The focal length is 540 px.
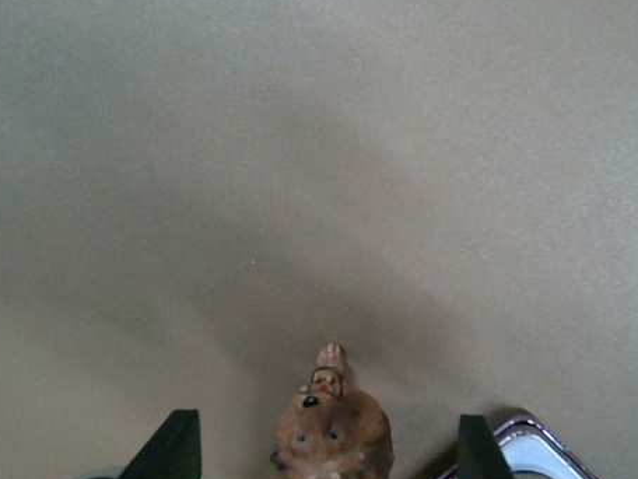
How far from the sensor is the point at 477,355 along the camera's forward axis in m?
0.18

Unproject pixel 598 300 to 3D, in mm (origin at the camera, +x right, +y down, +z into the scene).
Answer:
(94, 20, 174)

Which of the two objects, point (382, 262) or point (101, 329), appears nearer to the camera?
point (382, 262)

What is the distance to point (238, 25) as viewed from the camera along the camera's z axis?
185 millimetres

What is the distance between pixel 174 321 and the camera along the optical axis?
0.21m

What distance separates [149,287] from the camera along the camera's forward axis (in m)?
0.21

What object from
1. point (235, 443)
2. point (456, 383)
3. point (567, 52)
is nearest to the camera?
point (567, 52)

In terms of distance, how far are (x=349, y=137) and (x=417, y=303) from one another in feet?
0.20

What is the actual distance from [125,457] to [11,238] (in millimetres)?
96

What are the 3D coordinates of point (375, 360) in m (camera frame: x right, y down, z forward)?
(0.020, 0.043, 0.192)

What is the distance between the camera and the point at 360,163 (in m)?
0.18

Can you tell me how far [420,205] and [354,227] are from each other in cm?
2.4

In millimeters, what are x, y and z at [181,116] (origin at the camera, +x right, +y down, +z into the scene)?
(-47, -42, 194)

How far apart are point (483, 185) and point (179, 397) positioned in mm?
138

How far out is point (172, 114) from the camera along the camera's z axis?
19.4 cm

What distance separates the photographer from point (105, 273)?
210mm

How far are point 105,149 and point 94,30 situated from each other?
40 millimetres

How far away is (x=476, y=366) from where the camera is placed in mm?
186

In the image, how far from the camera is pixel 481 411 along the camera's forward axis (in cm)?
18.7

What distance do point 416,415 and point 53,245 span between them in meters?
0.15

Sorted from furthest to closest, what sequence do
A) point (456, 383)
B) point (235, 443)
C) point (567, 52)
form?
point (235, 443) > point (456, 383) > point (567, 52)

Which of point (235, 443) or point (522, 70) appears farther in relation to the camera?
point (235, 443)

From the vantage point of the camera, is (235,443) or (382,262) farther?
(235,443)
